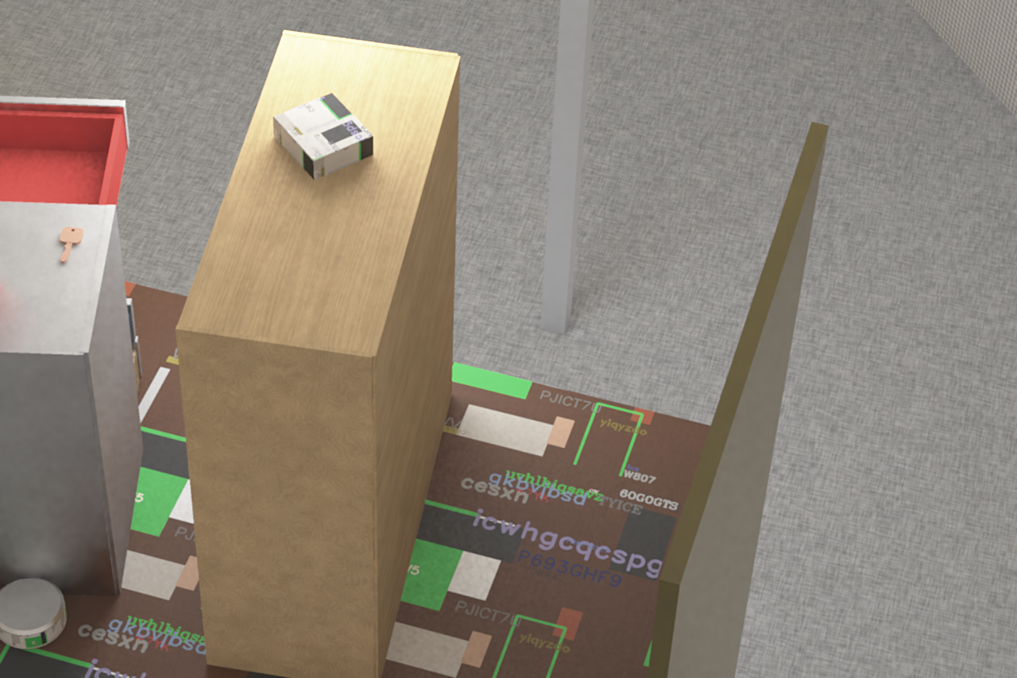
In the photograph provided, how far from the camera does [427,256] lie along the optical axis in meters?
2.752

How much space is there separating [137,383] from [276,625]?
0.487 meters

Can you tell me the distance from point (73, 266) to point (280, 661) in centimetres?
52.1

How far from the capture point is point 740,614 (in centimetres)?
334.5

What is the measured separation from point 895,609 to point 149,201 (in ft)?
5.077

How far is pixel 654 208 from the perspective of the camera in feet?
14.770

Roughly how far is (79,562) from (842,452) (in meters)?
1.608

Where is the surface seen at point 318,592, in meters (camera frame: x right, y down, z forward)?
(-0.213, 0.284, 2.753)

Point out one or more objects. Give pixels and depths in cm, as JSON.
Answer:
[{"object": "box", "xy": [322, 136], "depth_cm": 264.0}]

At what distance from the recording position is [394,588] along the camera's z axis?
2.888m

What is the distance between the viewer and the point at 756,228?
14.681 feet

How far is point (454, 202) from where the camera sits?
293.1cm

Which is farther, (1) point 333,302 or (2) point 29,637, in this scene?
(2) point 29,637

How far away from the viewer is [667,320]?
4.307m

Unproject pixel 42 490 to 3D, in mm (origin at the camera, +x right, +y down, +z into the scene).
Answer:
(-532, 173, 2812)

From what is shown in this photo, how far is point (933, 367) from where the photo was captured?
4.251 m

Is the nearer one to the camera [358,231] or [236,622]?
[358,231]

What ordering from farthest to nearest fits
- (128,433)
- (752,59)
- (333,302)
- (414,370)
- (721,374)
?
(752,59) → (721,374) → (128,433) → (414,370) → (333,302)
